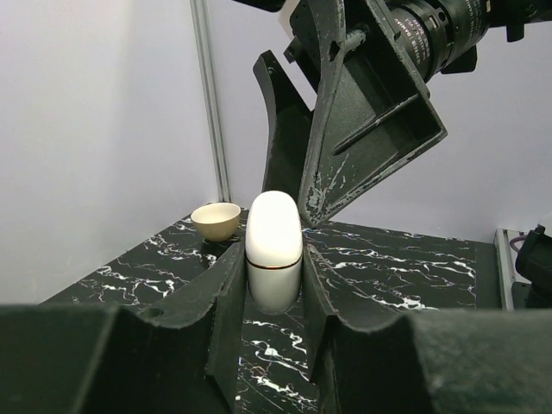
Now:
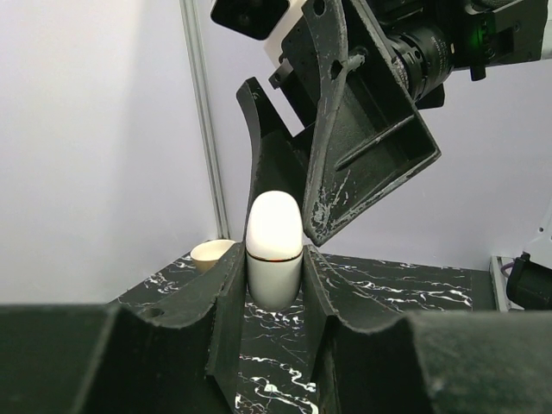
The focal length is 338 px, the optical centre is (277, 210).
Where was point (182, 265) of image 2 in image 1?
[182, 227]
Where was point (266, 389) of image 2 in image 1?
[266, 352]
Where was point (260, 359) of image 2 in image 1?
[261, 323]
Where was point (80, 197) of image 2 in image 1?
[77, 154]
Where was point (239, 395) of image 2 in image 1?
[239, 358]
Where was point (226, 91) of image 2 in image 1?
[230, 42]
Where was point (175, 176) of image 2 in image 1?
[175, 135]
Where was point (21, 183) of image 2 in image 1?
[13, 136]
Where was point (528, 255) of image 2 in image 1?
[543, 228]
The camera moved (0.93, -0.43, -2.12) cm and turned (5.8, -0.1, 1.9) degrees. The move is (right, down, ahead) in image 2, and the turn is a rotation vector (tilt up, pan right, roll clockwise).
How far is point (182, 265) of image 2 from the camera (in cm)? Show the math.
In image 1: (182, 227)
Lens distortion: small
With the camera's turn undone = (182, 227) rotated by (-5.8, 0.1, -1.9) degrees = (183, 265)
Parallax in x = 183 - 182 = 1 px, too small to triangulate
Depth: about 88.0 cm
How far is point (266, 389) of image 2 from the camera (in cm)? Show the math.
In image 1: (266, 352)
Lens distortion: small
With the camera's turn undone = (266, 352) rotated by (-5.8, 0.1, -1.9) degrees = (272, 394)
Parallax in x = 272 - 266 = 6 px, too small to triangulate
Depth: about 47.3 cm
